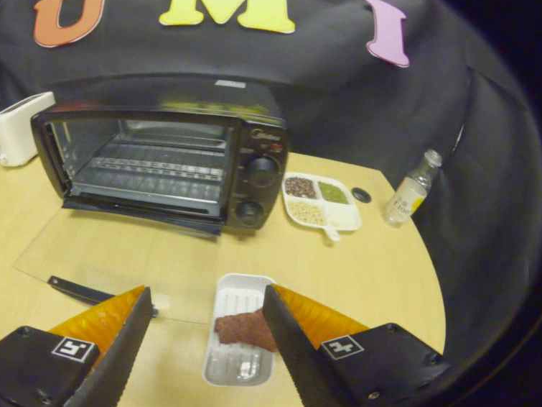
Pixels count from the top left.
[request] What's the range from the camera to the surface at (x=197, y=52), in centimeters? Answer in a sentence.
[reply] Seen from the camera, the surface at (x=197, y=52) lies at a depth of 45.2cm.
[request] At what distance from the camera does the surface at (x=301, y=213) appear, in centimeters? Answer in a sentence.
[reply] From the lens, the surface at (x=301, y=213) is about 41.2cm away.
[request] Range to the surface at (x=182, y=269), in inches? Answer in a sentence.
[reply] The surface at (x=182, y=269) is at a depth of 11.2in.
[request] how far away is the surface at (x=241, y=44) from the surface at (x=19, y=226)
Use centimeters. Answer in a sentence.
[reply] Between the surface at (x=19, y=226) and the surface at (x=241, y=44), the distance is 69.6cm.
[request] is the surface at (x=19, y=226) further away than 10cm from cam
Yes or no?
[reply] Yes
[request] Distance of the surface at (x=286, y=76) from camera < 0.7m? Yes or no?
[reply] Yes
